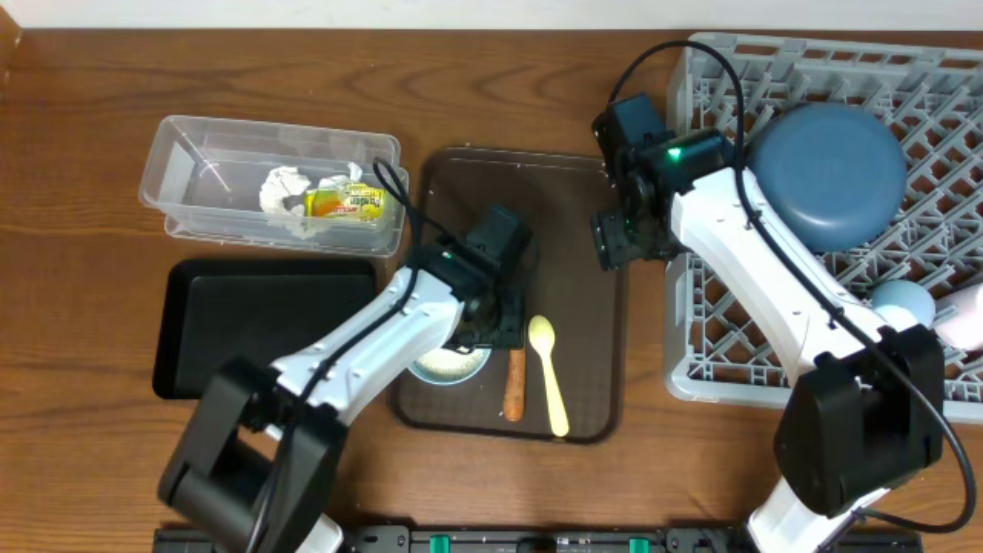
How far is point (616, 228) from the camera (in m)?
0.753
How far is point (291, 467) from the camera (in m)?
0.432
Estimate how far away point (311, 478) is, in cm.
42.8
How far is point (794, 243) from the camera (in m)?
0.508
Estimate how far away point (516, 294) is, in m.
0.783
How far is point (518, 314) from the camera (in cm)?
77.7
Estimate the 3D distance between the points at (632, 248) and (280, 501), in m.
0.453
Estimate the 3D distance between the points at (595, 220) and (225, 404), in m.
0.461
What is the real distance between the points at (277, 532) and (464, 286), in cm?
24.8
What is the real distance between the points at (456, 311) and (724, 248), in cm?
21.7
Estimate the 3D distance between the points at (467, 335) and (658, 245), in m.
0.218
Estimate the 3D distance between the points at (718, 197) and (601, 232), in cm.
23.9
